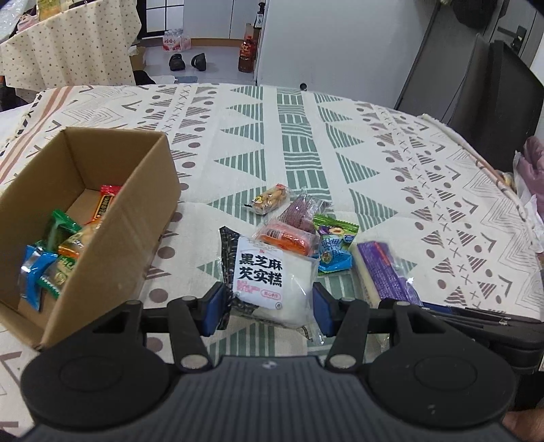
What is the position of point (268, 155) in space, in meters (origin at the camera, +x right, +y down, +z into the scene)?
(0.000, -0.105, 0.361)

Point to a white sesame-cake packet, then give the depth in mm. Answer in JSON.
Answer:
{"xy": [269, 279], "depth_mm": 134}

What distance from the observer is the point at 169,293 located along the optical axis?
213 mm

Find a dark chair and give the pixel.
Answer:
(493, 102)

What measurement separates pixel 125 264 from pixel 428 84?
5.232 ft

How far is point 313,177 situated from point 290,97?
254 mm

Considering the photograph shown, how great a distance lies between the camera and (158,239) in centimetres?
23.9

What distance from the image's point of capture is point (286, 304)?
0.132 meters

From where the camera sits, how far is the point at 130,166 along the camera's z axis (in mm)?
230

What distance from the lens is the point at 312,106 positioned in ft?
1.553

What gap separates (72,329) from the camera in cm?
10.5

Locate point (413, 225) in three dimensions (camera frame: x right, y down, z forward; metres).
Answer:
(0.204, -0.002, 0.314)

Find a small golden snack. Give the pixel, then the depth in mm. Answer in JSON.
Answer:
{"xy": [270, 199], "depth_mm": 288}

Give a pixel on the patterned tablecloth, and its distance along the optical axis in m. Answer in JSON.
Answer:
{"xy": [340, 136], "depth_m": 0.417}

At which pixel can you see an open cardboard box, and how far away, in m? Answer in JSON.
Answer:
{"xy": [102, 245], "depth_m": 0.136}

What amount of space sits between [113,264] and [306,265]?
13.0 centimetres

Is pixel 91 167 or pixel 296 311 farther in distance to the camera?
pixel 91 167

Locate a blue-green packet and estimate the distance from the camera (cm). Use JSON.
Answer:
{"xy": [333, 248], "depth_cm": 24.1}

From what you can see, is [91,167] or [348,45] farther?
[348,45]

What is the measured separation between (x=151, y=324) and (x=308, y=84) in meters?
1.615

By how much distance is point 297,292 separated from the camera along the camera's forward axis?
0.137 metres

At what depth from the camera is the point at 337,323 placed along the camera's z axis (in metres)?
0.096

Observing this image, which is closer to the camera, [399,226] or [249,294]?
[249,294]
